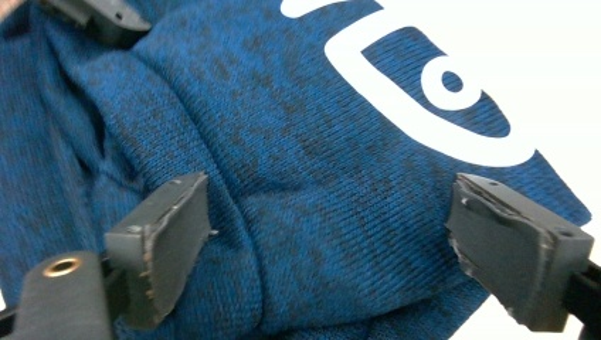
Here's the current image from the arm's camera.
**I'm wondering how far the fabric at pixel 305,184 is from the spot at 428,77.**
About 7.3 centimeters apart.

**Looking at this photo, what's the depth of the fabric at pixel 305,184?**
Estimated at 9.5 centimeters.

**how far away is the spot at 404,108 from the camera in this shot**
Close to 11.5 centimeters.

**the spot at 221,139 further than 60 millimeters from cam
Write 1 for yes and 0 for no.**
1

